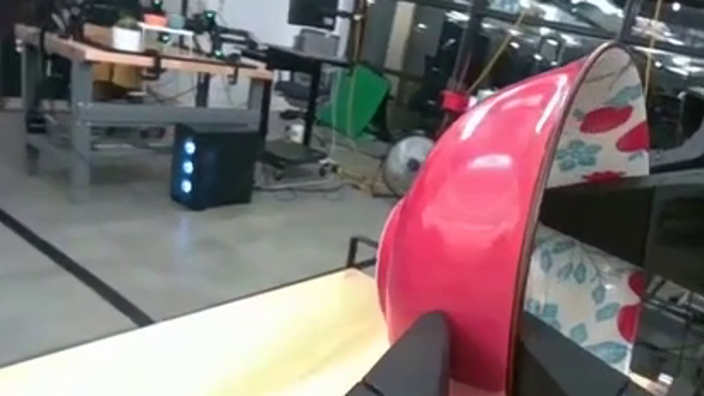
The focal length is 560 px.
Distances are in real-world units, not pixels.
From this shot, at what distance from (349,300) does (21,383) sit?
234 millimetres

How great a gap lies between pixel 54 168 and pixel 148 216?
926 mm

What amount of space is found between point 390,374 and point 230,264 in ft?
9.453

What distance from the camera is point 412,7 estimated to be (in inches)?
195.53

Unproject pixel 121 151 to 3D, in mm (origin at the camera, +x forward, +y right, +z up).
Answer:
(3694, -1409, 276)

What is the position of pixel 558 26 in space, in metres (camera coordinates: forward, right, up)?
(4.370, 1.654, 1.373)

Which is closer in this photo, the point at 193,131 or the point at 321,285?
the point at 321,285

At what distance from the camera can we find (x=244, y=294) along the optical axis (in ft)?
8.508

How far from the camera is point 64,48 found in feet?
10.161

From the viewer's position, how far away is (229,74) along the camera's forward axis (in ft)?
11.241

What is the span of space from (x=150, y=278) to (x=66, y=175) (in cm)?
151.3

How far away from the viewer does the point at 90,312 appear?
228.9 centimetres

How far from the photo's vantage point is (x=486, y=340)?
0.089 meters

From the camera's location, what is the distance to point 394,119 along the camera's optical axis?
509.7 cm

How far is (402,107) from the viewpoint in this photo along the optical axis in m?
5.056

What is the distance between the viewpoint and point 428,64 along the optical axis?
4901 mm

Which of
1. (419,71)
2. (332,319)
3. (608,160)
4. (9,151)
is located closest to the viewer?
(608,160)

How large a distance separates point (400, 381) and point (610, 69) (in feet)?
0.320

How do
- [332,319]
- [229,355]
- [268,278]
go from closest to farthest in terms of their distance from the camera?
[229,355] < [332,319] < [268,278]

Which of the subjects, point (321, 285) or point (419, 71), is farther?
point (419, 71)

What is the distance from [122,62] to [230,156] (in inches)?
32.06

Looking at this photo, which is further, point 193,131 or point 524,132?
point 193,131

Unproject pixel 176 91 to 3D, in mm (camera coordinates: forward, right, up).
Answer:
(3904, -1134, 688)
